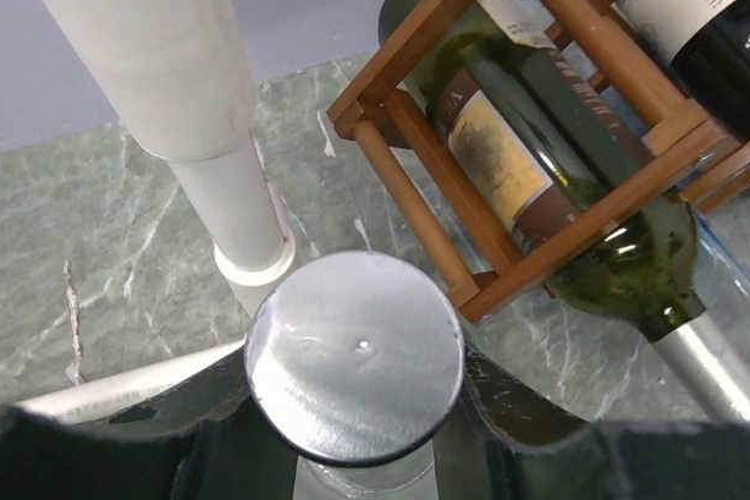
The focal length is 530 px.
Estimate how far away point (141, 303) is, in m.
0.390
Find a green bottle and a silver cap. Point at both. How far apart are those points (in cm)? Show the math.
Green bottle: at (547, 150), depth: about 23.9 cm
Silver cap: at (353, 352), depth: about 7.9 cm
Gap across the image: about 9.9 cm
Depth gap = 23.9 - 7.9 = 16.0 cm
Straight-line distance = sqrt(gap across the image^2 + depth gap^2) = sqrt(9.9^2 + 16.0^2) = 18.8 cm
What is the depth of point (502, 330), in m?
0.390
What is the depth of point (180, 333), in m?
0.383
